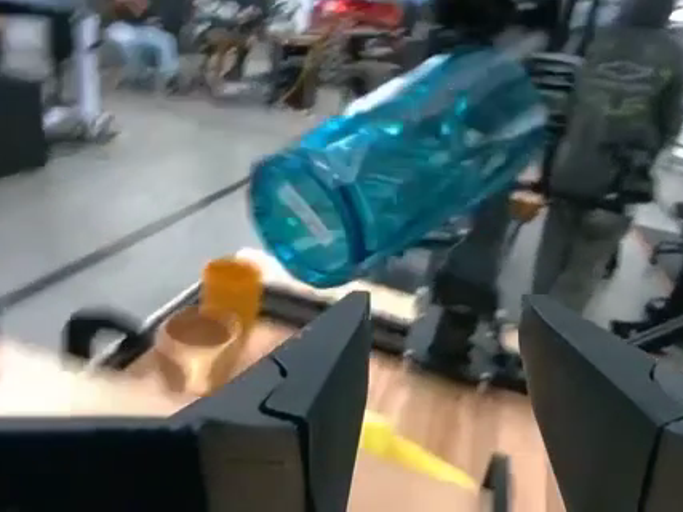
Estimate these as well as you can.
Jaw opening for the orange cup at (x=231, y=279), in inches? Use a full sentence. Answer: The orange cup at (x=231, y=279) is approximately 3.0 inches in width.
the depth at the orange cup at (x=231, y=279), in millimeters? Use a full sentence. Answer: The camera sees the orange cup at (x=231, y=279) at a depth of 689 millimeters.
